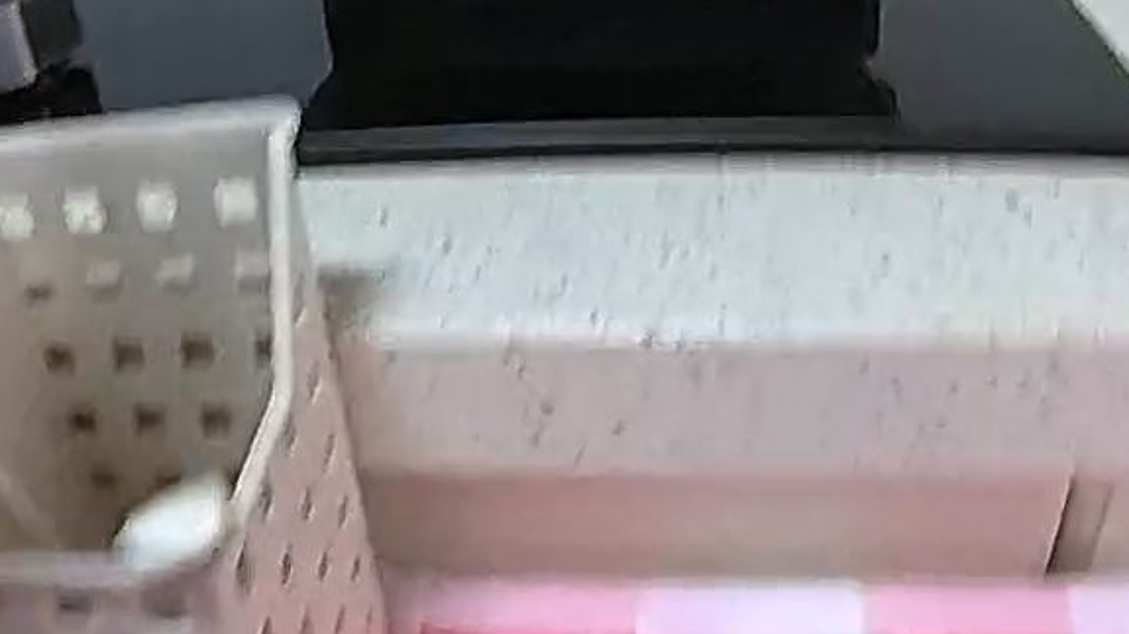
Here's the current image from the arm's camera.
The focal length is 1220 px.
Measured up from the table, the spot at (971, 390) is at 8.2 centimeters.
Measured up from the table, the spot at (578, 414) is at 7.6 centimeters.
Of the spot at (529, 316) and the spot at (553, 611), the spot at (553, 611) is lower.
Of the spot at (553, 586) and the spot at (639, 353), the spot at (553, 586) is lower.
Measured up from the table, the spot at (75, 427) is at 7.6 centimeters.
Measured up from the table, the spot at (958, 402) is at 7.9 centimeters.
